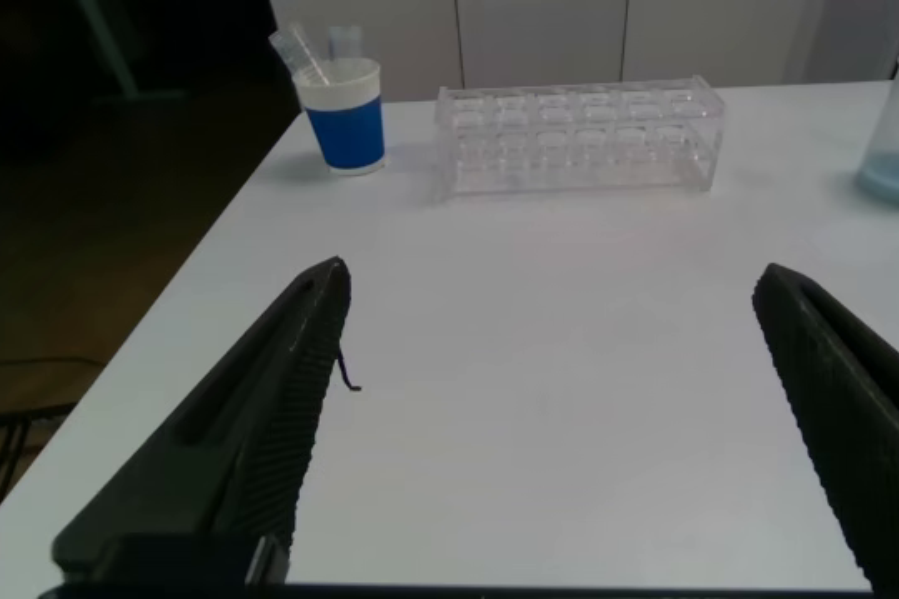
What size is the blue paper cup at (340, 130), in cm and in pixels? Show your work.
True span ≈ 10.3 cm
Edges: (336, 62), (343, 174)
Apparent span = √((343 − 336)² + (174 − 62)²) = 112 px
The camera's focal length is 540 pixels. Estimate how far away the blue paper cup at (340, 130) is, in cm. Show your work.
Distance = focal length × true span ÷ apparent span = 540 × 10.3 ÷ 112 = 49.7 cm
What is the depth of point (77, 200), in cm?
216.2
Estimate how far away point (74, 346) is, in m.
1.513
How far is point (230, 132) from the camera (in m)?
2.574
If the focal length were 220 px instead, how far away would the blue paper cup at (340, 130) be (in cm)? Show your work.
Distance = focal length × true span ÷ apparent span = 220 × 10.3 ÷ 112 = 20.2 cm
